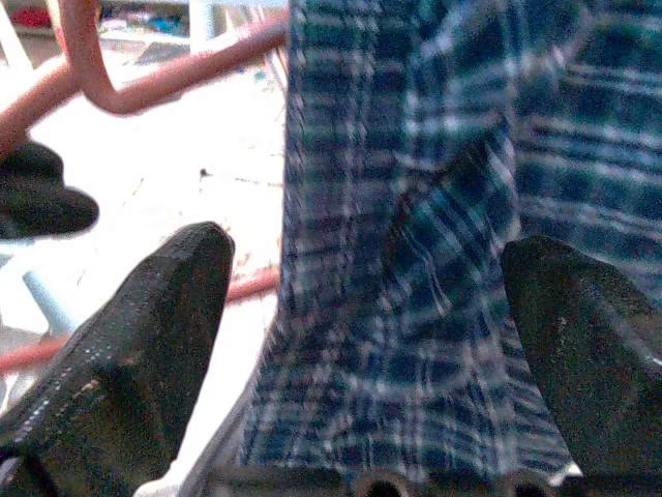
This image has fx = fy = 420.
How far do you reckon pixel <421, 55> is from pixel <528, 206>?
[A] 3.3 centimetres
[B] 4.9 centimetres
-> [B] 4.9 centimetres
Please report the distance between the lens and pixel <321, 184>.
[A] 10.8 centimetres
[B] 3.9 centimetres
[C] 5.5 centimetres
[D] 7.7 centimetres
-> [A] 10.8 centimetres
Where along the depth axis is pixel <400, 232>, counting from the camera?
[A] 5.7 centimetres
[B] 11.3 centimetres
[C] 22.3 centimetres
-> [B] 11.3 centimetres
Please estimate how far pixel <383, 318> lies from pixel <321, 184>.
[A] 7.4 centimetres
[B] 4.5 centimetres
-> [B] 4.5 centimetres
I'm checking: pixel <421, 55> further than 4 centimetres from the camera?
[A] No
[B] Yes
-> [B] Yes
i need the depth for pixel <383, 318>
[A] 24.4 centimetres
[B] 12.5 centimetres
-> [B] 12.5 centimetres
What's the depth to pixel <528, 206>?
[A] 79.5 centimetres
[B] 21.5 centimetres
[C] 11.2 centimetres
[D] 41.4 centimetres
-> [C] 11.2 centimetres
